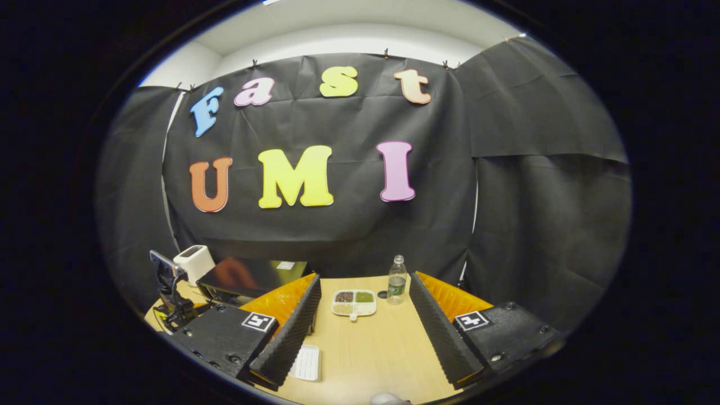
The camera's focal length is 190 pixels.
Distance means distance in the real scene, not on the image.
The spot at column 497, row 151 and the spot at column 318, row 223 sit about 0.89 m from each other.
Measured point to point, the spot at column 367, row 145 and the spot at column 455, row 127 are 0.49 m apart.
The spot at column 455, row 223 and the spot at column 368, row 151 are 0.57 m apart.
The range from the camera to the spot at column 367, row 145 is 0.75 m.
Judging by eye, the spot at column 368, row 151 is 0.75 m from the camera.
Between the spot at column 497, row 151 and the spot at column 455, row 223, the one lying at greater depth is the spot at column 455, row 223.
